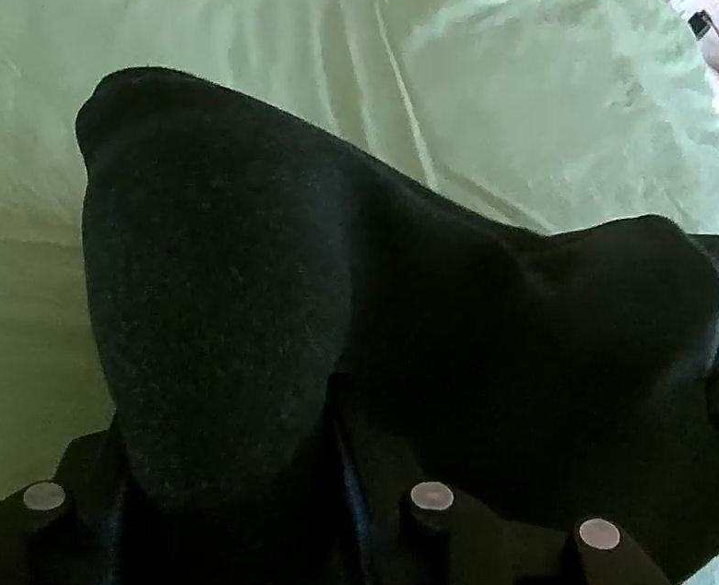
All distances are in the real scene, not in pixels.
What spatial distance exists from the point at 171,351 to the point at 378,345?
6.5cm

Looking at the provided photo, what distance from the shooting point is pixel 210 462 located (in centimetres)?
9.2

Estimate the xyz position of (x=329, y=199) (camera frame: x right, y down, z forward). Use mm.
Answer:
(-7, -22, 136)

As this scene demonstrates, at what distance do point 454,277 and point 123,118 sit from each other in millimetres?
100

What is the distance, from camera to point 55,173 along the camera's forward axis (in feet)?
0.640

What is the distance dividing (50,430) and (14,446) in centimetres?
1.3

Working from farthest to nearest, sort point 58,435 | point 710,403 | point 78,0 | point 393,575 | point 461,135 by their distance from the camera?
point 461,135 → point 78,0 → point 710,403 → point 58,435 → point 393,575

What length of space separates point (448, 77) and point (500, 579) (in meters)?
0.332

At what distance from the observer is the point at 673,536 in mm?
157

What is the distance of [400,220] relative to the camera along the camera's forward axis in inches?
6.20

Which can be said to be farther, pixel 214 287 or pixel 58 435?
pixel 58 435

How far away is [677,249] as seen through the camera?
0.630 ft

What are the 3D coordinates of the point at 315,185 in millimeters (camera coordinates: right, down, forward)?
(-10, -25, 131)

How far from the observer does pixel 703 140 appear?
21.49 inches

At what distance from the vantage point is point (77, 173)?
0.201m

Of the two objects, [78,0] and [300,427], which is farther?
[78,0]

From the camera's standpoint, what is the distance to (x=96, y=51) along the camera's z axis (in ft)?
0.759

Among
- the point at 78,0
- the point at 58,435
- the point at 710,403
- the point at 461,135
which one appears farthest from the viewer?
the point at 461,135

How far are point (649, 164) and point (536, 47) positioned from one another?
13.5 centimetres

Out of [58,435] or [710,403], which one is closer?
[58,435]

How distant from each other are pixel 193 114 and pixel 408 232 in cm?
6.7

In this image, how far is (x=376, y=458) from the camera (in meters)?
0.095

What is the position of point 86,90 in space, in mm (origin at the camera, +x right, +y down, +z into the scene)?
(-119, -89, 219)
